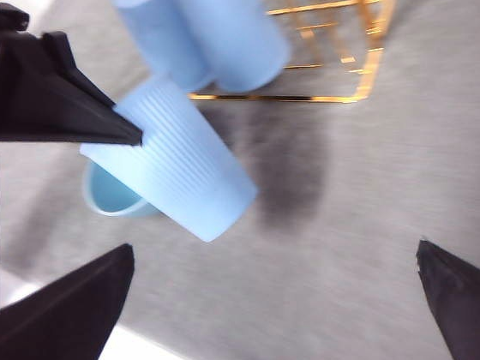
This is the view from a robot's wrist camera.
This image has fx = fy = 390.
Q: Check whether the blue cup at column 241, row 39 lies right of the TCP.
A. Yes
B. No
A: B. No
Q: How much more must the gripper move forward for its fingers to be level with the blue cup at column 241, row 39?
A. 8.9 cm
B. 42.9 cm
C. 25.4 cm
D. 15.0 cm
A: C. 25.4 cm
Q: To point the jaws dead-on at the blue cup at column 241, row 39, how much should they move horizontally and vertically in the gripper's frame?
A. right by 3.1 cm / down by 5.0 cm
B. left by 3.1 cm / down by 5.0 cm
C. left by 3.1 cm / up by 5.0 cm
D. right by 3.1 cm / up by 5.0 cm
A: C. left by 3.1 cm / up by 5.0 cm
